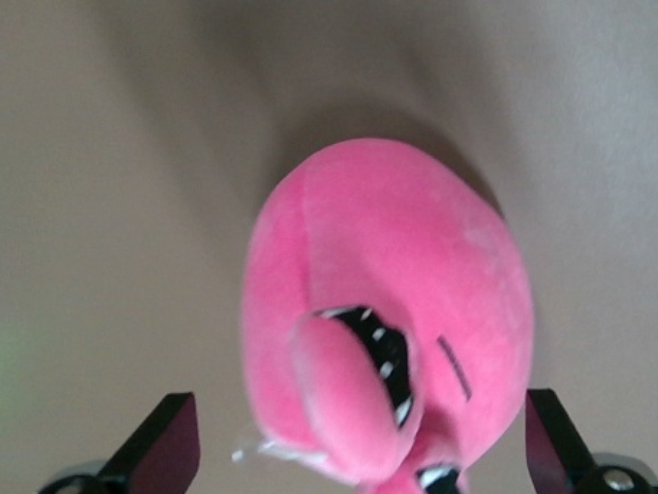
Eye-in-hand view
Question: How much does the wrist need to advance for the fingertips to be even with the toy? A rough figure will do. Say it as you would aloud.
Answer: Six centimetres

